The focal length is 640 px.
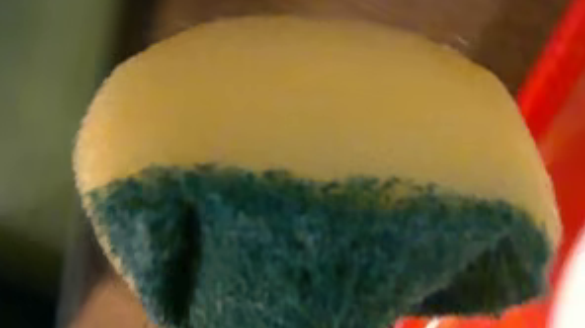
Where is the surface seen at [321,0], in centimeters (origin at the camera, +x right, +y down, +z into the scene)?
(0.8, -4.8, 18.5)

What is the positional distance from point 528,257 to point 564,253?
121 mm

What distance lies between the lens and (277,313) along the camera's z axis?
6.7 cm

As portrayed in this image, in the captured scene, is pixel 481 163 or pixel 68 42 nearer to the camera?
pixel 481 163

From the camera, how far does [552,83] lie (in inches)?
6.84

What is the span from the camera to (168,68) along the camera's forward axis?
75 mm

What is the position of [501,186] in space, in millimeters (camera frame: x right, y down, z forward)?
(22, 2, 70)

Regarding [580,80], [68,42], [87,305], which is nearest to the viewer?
[580,80]

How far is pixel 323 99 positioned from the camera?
6.9cm

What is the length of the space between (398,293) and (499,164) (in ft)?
0.059

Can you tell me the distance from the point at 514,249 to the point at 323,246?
0.081ft

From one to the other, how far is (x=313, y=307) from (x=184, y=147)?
2.1cm

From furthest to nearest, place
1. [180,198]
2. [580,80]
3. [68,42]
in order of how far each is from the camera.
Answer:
[68,42] → [580,80] → [180,198]

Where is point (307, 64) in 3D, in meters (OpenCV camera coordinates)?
(0.002, -0.011, 0.072)

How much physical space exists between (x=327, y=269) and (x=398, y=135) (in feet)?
0.051

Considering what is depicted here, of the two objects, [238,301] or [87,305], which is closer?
[238,301]

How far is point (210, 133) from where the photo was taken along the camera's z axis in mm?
67

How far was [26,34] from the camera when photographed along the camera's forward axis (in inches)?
8.23

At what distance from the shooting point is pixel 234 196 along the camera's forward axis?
0.208 feet

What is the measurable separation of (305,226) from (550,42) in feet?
0.442

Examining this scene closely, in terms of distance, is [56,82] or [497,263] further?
[56,82]

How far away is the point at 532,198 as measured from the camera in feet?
0.241

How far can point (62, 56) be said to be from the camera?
0.682 feet
